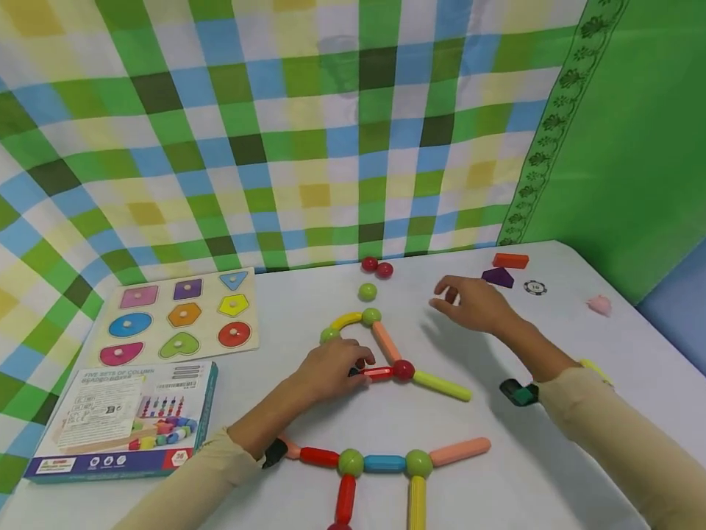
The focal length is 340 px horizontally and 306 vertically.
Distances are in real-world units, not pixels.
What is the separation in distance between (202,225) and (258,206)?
0.12 meters

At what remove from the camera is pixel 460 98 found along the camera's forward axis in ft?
1.80

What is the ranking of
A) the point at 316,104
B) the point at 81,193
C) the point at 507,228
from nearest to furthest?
the point at 316,104 → the point at 81,193 → the point at 507,228

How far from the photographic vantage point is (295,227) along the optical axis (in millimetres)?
673

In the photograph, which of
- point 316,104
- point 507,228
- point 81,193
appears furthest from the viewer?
point 507,228

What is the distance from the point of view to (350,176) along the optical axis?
594mm

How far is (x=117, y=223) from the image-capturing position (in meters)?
0.60

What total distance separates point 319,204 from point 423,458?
46.3cm

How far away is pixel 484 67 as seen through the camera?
0.52 m

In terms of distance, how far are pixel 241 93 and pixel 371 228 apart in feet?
1.16

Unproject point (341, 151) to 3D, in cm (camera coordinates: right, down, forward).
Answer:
(-1.9, -20.2, 55.5)

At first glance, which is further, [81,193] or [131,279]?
[131,279]

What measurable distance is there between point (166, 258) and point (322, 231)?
0.33 metres

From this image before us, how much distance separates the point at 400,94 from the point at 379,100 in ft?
0.10

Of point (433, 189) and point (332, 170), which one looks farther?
point (433, 189)

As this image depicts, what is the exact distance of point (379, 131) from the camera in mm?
554

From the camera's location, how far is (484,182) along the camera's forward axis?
67.5 centimetres

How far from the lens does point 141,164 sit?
0.53m

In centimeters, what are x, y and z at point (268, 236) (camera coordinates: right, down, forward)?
(-17.1, -6.4, 68.6)

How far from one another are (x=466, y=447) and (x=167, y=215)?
24.95 inches

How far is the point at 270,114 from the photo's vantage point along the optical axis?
0.50 metres

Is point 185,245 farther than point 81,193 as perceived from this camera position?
Yes

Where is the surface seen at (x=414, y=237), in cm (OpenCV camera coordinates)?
(12.8, -6.3, 74.1)
